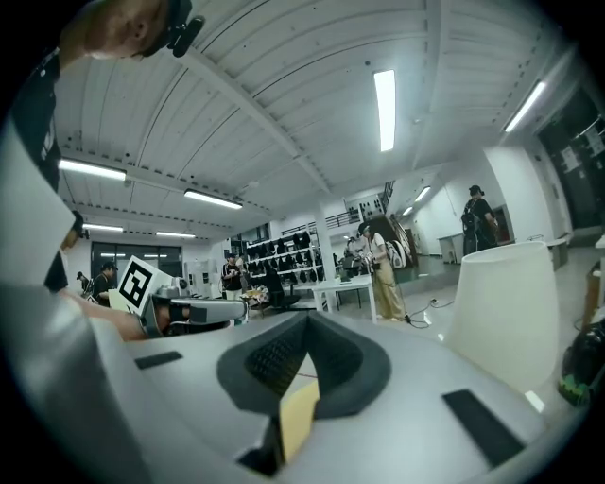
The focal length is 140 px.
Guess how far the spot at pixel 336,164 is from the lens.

267 cm

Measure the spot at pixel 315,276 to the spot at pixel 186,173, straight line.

324 cm

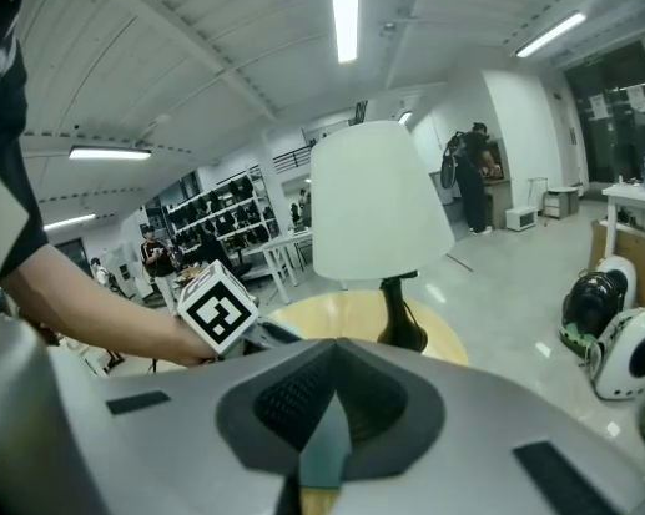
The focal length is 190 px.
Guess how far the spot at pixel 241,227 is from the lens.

317 cm

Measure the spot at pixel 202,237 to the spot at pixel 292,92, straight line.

288 cm

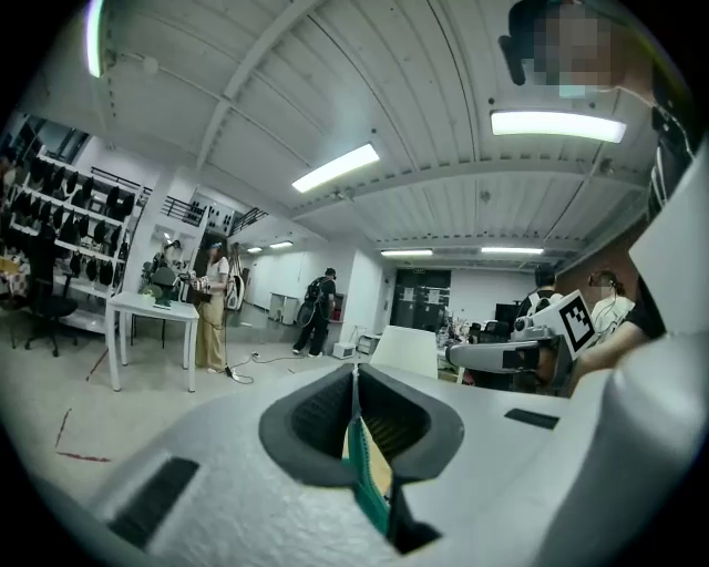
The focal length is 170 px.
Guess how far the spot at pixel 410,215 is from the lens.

299 cm

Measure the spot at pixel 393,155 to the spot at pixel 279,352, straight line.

362 cm

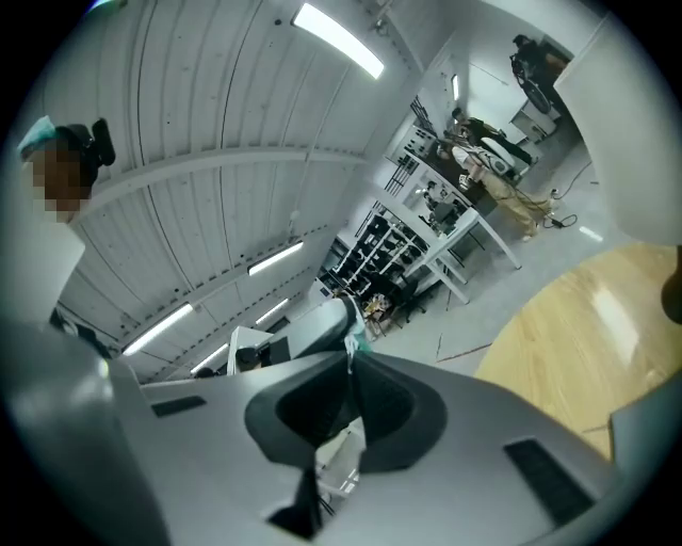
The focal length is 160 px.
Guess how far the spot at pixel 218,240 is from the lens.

191 cm

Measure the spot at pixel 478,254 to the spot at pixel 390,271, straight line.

173 cm

